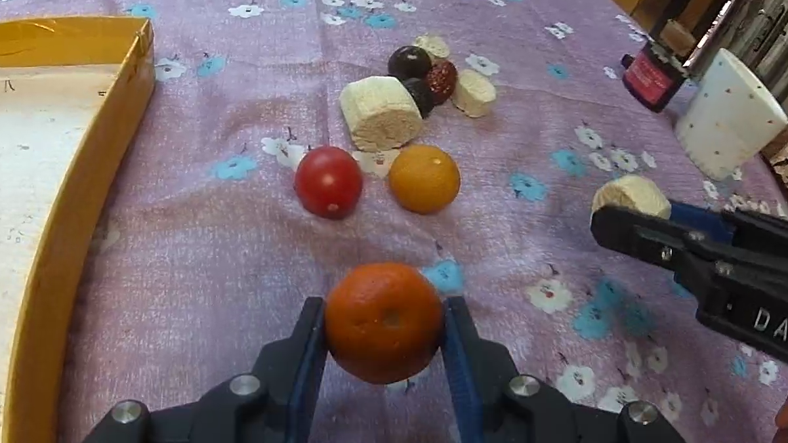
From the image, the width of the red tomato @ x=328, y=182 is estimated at 3 centimeters.
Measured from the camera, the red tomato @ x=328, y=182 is 17 centimeters away.
